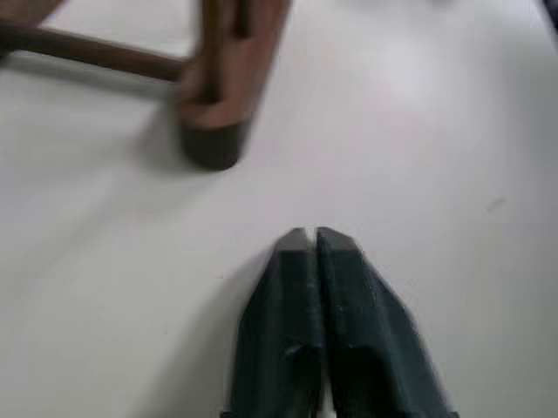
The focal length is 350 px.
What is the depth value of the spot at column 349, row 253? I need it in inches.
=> approx. 3.1 inches
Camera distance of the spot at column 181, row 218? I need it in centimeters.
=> approx. 10.5 centimeters
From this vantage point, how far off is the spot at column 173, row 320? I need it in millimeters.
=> approx. 89 millimeters
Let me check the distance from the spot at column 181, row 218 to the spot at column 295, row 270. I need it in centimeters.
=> approx. 4.6 centimeters
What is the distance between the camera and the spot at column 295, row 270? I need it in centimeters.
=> approx. 7.5 centimeters
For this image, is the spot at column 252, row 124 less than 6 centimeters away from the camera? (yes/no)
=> no
